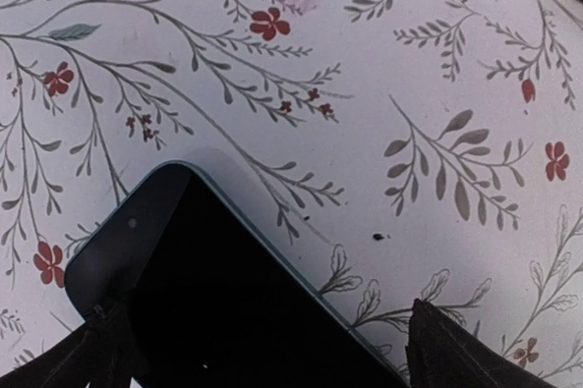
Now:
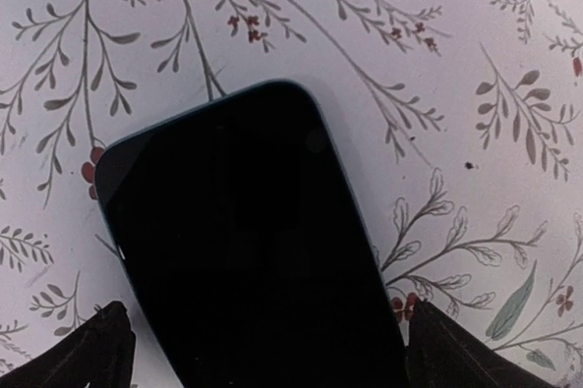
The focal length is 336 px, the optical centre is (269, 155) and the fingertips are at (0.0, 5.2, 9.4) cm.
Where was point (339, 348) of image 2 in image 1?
out of view
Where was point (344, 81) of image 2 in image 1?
[231, 169]
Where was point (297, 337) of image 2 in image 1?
out of view
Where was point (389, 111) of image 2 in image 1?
[280, 193]
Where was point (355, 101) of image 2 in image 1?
[243, 188]
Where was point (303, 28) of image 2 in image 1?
[190, 120]
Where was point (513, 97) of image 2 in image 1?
[435, 150]
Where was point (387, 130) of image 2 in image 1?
[279, 212]
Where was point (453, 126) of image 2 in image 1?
[356, 197]
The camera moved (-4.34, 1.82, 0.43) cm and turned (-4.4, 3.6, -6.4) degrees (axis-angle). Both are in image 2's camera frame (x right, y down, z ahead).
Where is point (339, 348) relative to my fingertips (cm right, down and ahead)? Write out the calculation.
In image 1: out of view, so can't triangulate
Depth ≈ 9.6 cm
Right of the camera ≈ 2.3 cm
Down from the camera ≈ 6.3 cm
From the fingertips = (right, down, depth) - fingertips = (2.3, 6.3, 9.6) - (0.0, 5.2, 9.4) = (2.3, 1.1, 0.2) cm
Is that point where the fingertips would close? maybe
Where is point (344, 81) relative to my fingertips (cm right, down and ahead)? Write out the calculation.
In image 1: (231, 169)
Lens distortion: small
With the camera's turn undone = (231, 169) rotated by (4.4, -3.6, 6.4) degrees = (210, 138)
Disparity in x = 210 - 344 = -134 px
Pixels from centre = 210 - 269 = -59 px
Depth = (focal length * move right - pixels from centre * move ahead) / disparity = (336 * (-4.34) - (-59) * 0.43) / (-134) = (-1458.24 - (-25.37)) / (-134) = -1432.87 / (-134) = 10.7 cm
Right of the camera = (x - centre x) * depth / focal length = (344 - 269) * 10.7 / 336 = 2.4 cm
Down from the camera = (y - centre y) * depth / focal length = (81 - 155) * 10.7 / 336 = -2.4 cm
From the fingertips = (right, down, depth) - fingertips = (2.4, -2.4, 10.7) - (0.0, 5.2, 9.4) = (2.4, -7.6, 1.3) cm
Is that point where the fingertips would close? no
